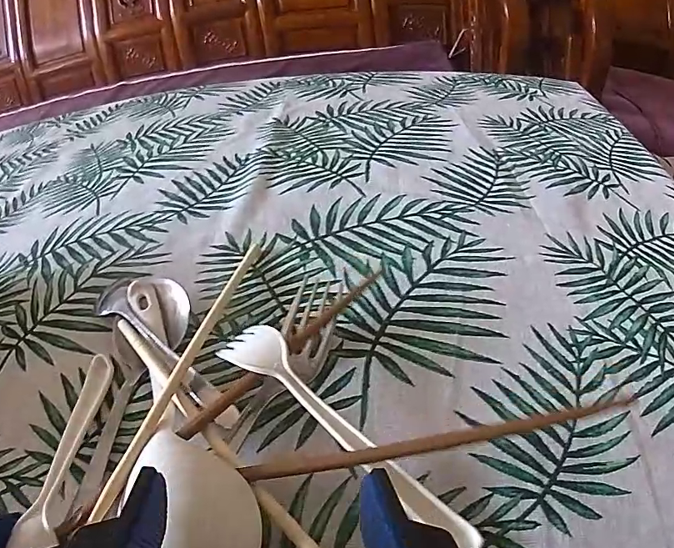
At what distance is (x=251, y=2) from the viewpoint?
3.692 ft

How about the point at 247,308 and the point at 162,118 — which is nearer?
the point at 247,308

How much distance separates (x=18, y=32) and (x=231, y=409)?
1505mm

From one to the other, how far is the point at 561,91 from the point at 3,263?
23.59 inches

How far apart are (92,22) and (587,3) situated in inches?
46.40

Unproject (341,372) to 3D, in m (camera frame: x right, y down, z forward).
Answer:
(0.002, 0.044, 0.229)

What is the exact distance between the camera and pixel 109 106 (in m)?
0.610

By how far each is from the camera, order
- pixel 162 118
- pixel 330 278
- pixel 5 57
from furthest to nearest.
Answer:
pixel 5 57 > pixel 162 118 > pixel 330 278

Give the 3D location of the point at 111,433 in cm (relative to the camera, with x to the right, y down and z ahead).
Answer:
(-10.1, 7.0, 20.6)

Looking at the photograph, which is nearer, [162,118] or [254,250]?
[254,250]

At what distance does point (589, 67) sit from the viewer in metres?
0.634

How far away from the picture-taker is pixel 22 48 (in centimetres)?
119.4

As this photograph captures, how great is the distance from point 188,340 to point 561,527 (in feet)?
0.627

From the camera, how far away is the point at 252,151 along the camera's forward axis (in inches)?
16.97

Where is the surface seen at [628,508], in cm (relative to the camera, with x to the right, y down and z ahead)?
(11.9, 8.5, 16.4)

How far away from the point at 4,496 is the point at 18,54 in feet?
4.880

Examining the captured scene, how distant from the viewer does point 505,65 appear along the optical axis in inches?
26.00

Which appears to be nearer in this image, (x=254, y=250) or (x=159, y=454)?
(x=159, y=454)

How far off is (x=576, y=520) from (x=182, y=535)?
0.473 feet

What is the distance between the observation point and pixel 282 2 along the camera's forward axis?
1123mm

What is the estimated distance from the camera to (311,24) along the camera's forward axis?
1.140 meters

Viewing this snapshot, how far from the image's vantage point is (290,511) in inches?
6.89

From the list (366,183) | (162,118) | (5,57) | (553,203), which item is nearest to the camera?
(553,203)
